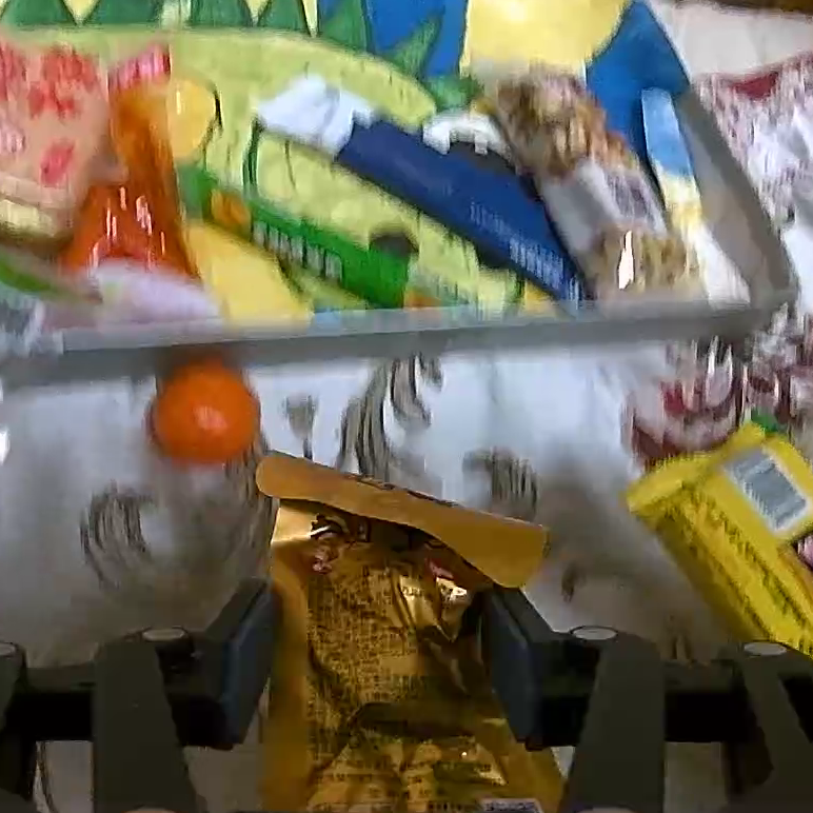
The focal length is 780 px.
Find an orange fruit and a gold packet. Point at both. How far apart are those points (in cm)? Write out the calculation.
Orange fruit: at (206, 416), depth: about 23.3 cm
Gold packet: at (382, 701), depth: about 13.1 cm
Difference in the image plane: about 7.3 cm
Depth difference = 23.3 - 13.1 = 10.2 cm
Total distance = sqrt(difference in the image plane^2 + depth difference^2) = sqrt(7.3^2 + 10.2^2) = 12.5 cm
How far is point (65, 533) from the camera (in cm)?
21.2
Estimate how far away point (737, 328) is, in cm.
31.3
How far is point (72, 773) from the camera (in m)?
0.174
